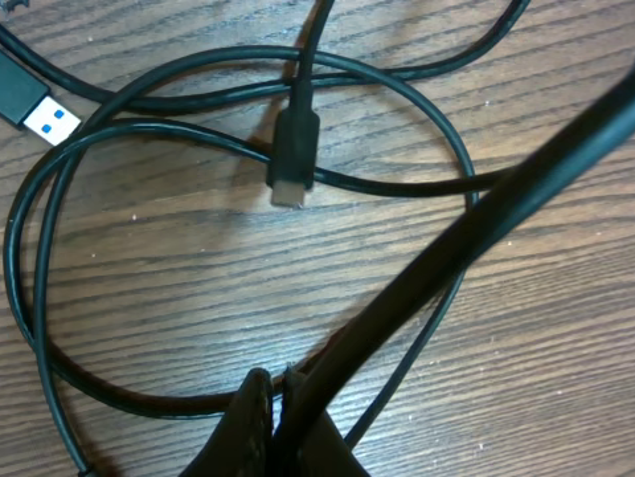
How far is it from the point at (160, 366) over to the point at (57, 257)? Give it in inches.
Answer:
roughly 2.1 inches
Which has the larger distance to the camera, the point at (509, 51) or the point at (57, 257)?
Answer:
the point at (509, 51)
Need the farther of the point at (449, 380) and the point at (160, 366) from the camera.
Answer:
the point at (449, 380)
